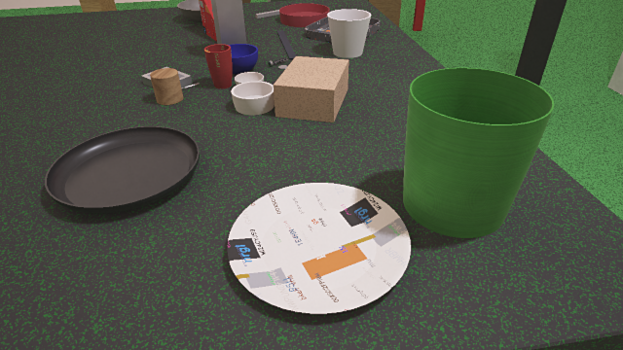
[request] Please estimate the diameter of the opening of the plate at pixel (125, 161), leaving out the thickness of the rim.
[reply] 17 centimetres
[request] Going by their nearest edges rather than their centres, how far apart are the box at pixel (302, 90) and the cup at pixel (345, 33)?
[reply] 14 centimetres
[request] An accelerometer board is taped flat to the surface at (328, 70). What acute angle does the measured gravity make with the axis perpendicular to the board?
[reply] 0°
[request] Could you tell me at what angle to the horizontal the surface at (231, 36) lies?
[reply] 90°
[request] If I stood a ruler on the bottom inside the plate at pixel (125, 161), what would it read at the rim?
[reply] 2 centimetres
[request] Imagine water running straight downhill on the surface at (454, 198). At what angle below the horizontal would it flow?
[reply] 86°
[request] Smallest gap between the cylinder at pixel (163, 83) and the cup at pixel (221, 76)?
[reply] 5 centimetres
